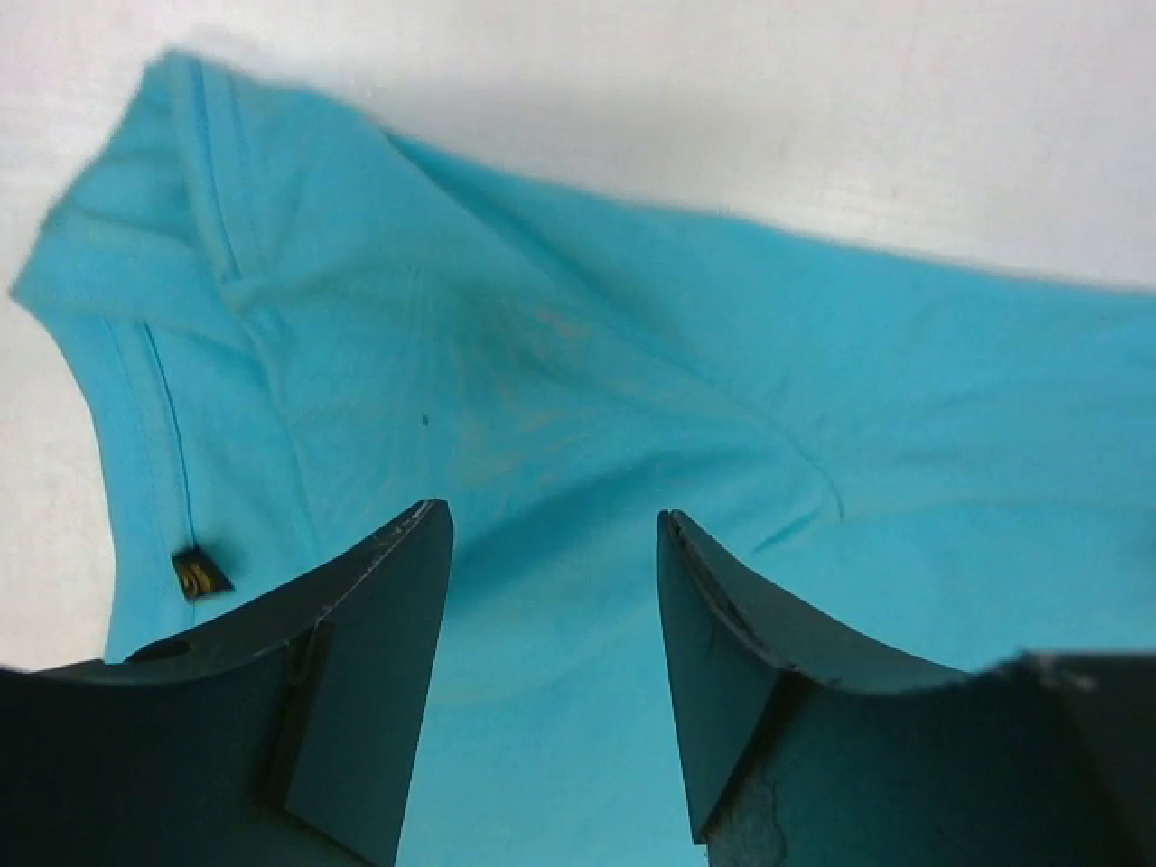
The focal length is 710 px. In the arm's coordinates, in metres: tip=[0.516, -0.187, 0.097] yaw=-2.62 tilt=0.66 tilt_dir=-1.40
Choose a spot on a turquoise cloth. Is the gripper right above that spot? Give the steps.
Turquoise cloth: at (322, 324)
Where the gripper would land: (500, 433)
Error right in the picture ~ -0.049 m
Error up in the picture ~ 0.035 m
Picture right, in the arm's axes = (cos(yaw), sin(yaw)) = (cos(-2.62), sin(-2.62)) = (-0.867, -0.498)
Picture up, in the arm's axes = (-sin(yaw), cos(yaw)) = (0.498, -0.867)
Move = error right * picture right + error up * picture up = -0.049 * (-0.867, -0.498) + 0.035 * (0.498, -0.867) = (0.060, -0.006) m
New position = tip + move = (0.516, -0.187) + (0.060, -0.006) = (0.576, -0.193) m
Length of the move = sqrt(0.060**2 + (-0.006)**2) = 0.060 m
Lined up (within 0.02 m)? 0.060 >= 0.02, so no
